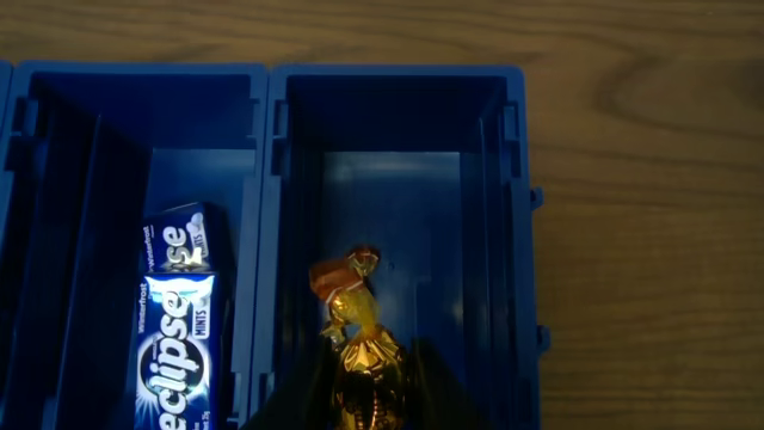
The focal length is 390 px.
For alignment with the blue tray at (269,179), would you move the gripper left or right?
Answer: Left.
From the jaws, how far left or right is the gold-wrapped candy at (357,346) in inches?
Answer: Left: 0.2 inches.
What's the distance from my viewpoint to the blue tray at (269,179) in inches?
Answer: Approximately 5.8 inches.
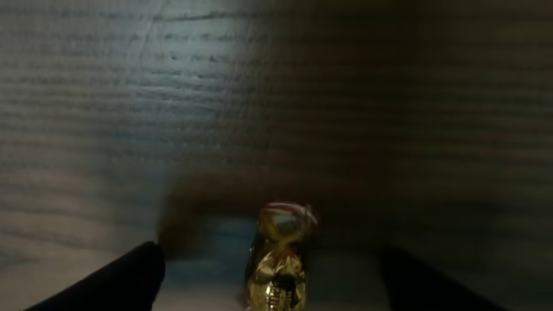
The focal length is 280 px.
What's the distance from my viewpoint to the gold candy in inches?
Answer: Approximately 3.4 inches.
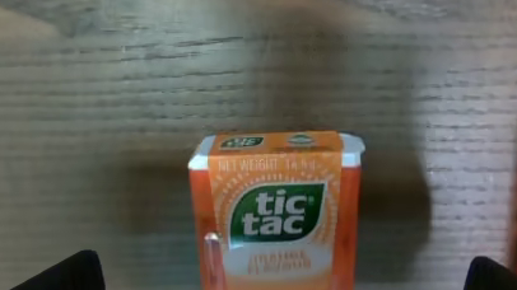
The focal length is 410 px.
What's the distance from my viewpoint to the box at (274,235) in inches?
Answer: Approximately 3.7 inches.
